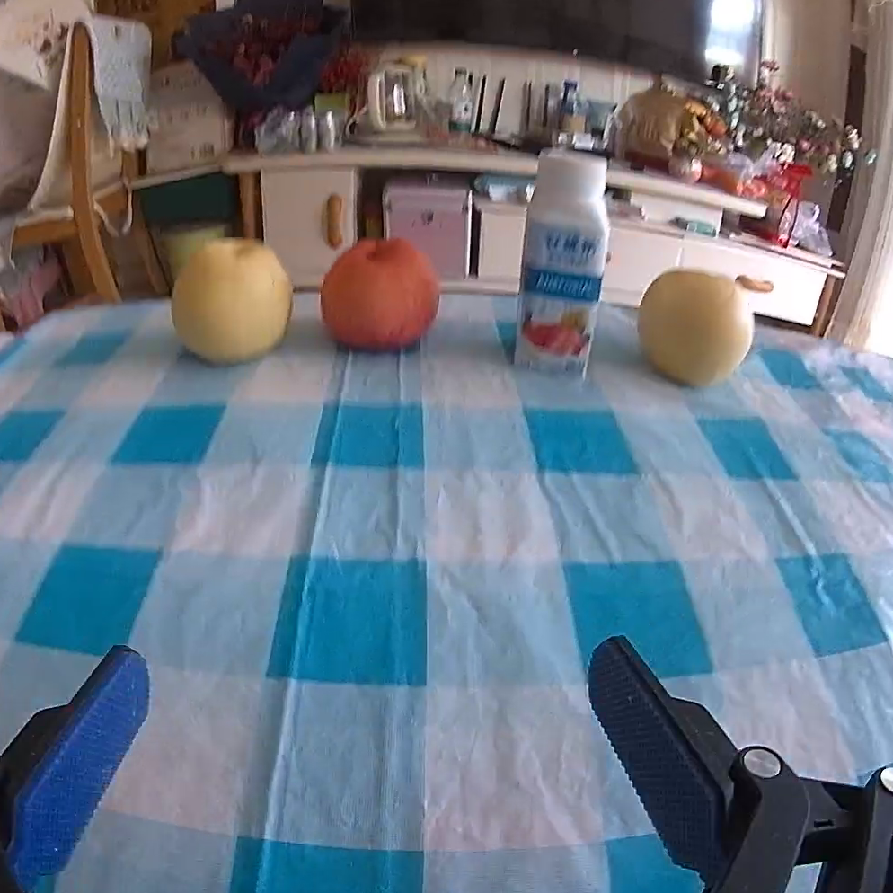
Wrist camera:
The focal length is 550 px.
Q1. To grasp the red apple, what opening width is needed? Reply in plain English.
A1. Best guess: 0.074 m.

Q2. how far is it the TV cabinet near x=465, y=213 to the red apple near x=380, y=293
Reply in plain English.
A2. I'd say 1.058 m.

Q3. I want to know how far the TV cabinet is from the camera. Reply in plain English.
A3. Somewhere near 1.183 m.

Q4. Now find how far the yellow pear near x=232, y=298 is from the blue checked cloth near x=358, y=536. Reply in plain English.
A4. Just about 0.169 m.

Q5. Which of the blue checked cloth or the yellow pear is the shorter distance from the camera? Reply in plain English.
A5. The blue checked cloth.

